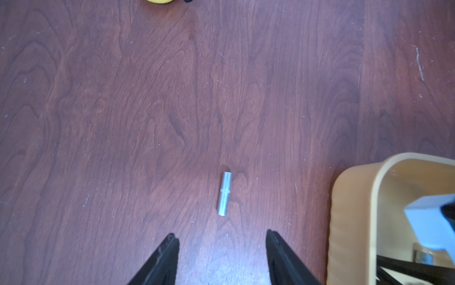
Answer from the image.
[request] What's the forward offset of the long slim socket seen at 225,190 from the fingertips along the tool axis (inches)?
[reply] 3.2
